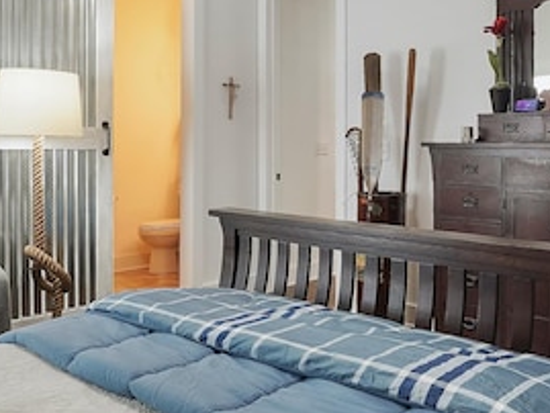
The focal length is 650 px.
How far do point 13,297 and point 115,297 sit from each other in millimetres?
2239

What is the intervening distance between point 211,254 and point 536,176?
102 inches

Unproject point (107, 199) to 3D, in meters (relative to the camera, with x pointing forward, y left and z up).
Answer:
(4.41, 1.02, 0.06)

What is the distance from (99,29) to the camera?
4283mm

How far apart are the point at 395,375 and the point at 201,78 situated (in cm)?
376

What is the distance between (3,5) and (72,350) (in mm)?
2809

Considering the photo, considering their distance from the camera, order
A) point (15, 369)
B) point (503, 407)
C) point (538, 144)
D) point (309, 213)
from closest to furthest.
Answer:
1. point (503, 407)
2. point (15, 369)
3. point (538, 144)
4. point (309, 213)

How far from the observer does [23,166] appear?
4099 mm

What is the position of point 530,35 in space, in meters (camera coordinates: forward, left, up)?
(3.38, -1.41, 0.94)

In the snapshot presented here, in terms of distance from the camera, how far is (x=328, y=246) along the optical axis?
7.05 ft

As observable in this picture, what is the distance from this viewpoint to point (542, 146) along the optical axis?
2.95m

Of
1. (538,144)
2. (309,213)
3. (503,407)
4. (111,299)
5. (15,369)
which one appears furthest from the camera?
(309,213)

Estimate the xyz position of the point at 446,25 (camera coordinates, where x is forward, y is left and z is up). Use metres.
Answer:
(3.86, -1.06, 1.12)

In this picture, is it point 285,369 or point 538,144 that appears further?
point 538,144

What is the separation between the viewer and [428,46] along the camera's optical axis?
3.97m

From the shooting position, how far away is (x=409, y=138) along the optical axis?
414cm

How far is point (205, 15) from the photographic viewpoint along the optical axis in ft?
15.7

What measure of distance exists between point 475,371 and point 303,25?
4580mm

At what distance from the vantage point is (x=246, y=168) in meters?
5.12

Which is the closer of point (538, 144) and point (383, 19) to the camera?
point (538, 144)

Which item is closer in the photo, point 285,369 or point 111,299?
point 285,369

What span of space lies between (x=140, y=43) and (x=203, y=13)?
1347mm

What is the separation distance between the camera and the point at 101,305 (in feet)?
7.07
